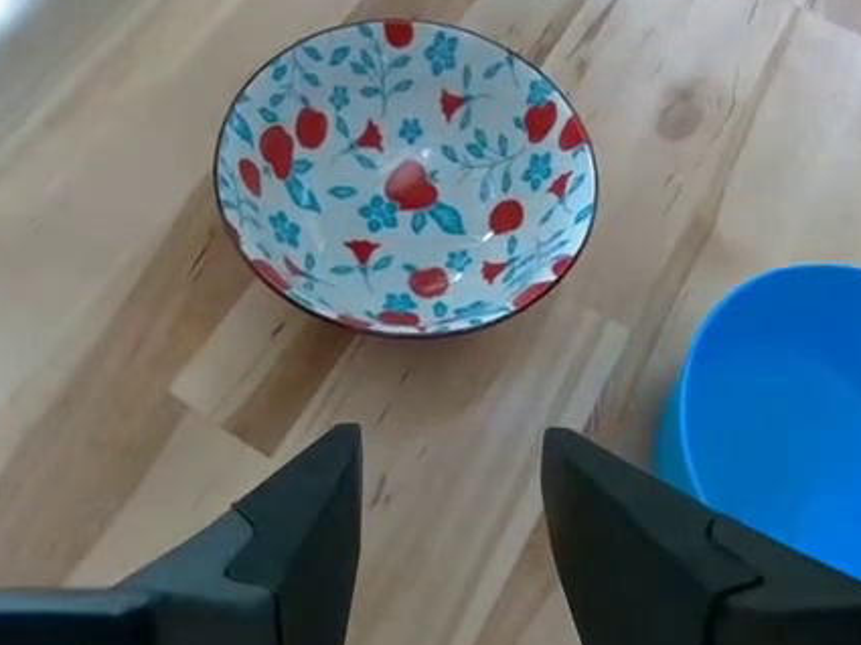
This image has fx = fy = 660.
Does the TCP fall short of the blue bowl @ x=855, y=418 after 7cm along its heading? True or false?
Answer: True
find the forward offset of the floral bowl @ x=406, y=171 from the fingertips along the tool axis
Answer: 169mm
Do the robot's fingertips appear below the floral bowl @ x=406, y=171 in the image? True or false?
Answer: True
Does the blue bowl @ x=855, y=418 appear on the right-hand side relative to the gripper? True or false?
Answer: True
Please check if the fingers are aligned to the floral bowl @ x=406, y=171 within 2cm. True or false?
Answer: False
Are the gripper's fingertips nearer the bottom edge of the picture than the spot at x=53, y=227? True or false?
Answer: True
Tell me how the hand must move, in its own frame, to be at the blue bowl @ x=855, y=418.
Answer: Right: 160mm / down: 53mm / forward: 124mm
